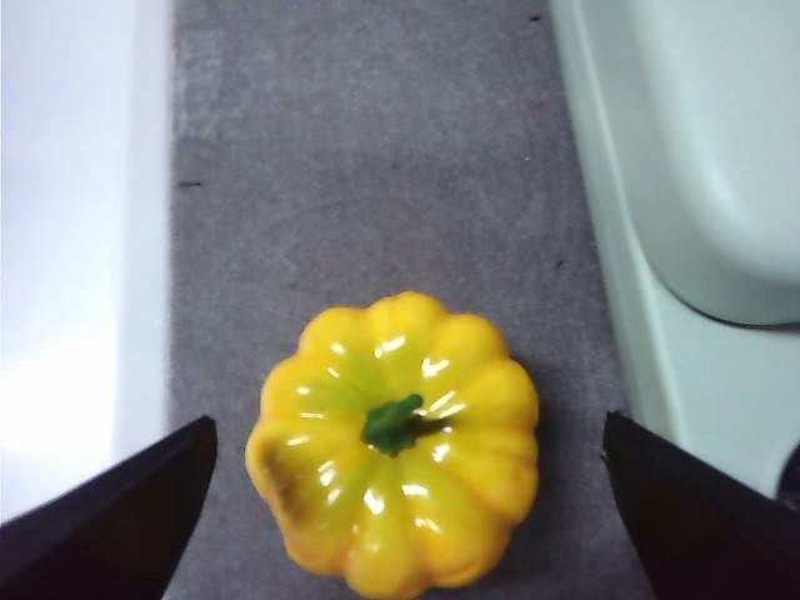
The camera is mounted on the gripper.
> How far from the camera would you say the pumpkin seen at (394, 438) is?
0.133m
> Hand frame: the pumpkin seen at (394, 438)'s up/down offset from the tool axis?
0.007m down
> how far is the pumpkin seen at (394, 438) off the gripper centerline, left or right?
0.005m to the left
